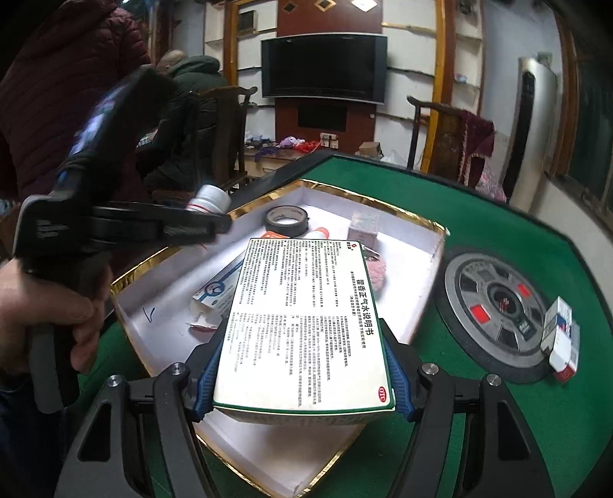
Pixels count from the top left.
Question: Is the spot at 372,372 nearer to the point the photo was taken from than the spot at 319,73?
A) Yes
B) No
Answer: A) Yes

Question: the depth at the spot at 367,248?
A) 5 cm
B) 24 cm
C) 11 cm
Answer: B) 24 cm

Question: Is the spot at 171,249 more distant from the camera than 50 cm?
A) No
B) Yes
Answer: A) No

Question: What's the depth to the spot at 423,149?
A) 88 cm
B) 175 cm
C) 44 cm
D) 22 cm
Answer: B) 175 cm

